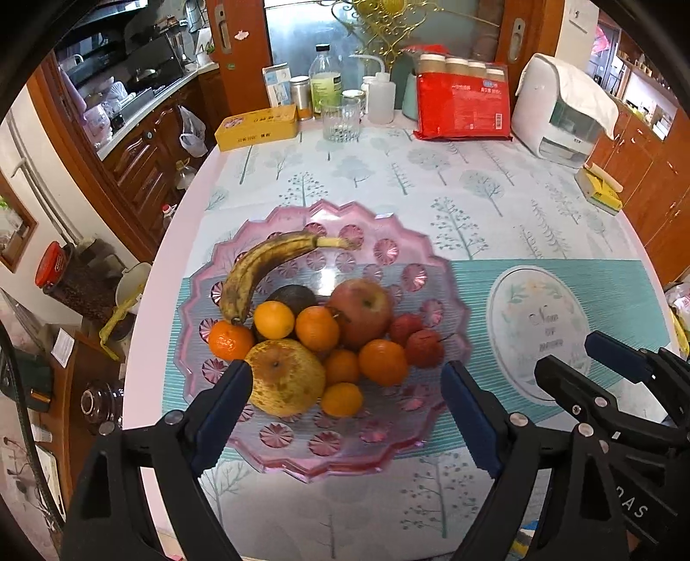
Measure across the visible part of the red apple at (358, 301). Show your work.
Actual size ≈ 5.9 cm
Edges: (350, 280), (372, 339)
Size in the image = √((372 - 350)² + (339 - 280)²) = 63 px
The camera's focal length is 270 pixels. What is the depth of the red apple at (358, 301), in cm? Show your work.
Distance = focal length · actual size / size in the image = 270 · 5.9 / 63 = 25.3 cm
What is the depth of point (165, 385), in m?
0.258
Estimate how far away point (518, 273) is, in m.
0.325
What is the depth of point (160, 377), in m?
0.263
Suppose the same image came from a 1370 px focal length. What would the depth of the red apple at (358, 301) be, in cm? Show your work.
Distance = focal length · actual size / size in the image = 1370 · 5.9 / 63 = 128.3 cm
